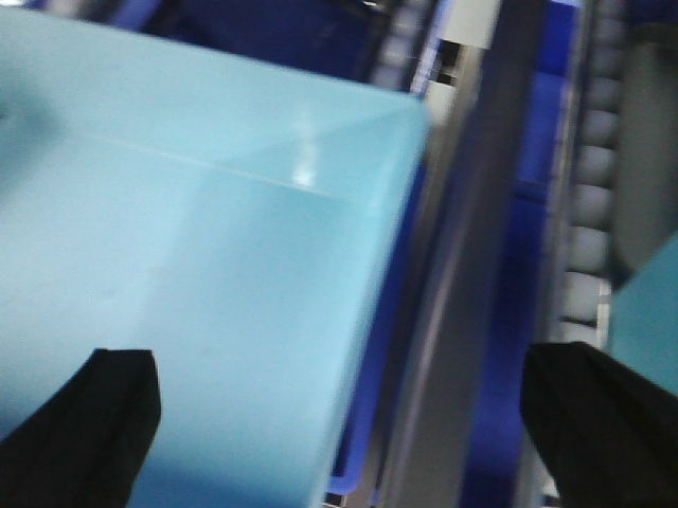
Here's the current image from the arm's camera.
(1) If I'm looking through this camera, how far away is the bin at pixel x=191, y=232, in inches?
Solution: 13.3 in.
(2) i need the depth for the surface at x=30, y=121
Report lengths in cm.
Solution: 37.6 cm.
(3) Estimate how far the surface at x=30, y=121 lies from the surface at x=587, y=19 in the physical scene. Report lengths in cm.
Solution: 45.1 cm.
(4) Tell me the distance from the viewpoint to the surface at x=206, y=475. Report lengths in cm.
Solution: 27.8 cm.
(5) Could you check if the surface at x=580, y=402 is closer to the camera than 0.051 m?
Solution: No.
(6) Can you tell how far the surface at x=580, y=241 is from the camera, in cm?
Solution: 35.8 cm.
